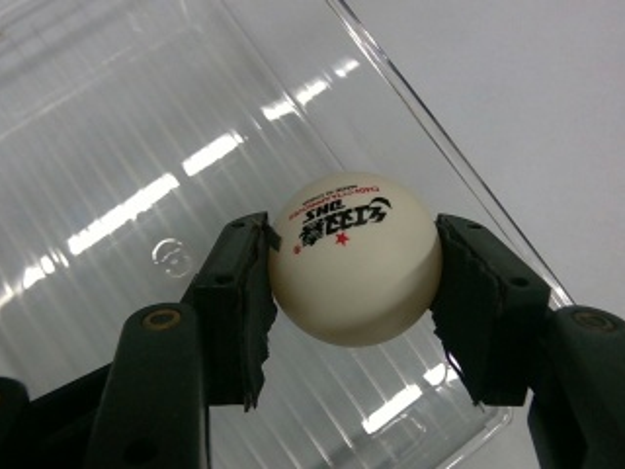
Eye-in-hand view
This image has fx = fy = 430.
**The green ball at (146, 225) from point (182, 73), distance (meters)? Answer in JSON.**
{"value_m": null}

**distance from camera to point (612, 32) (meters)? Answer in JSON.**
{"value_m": 0.188}

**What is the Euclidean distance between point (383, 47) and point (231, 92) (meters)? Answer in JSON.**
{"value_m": 0.068}

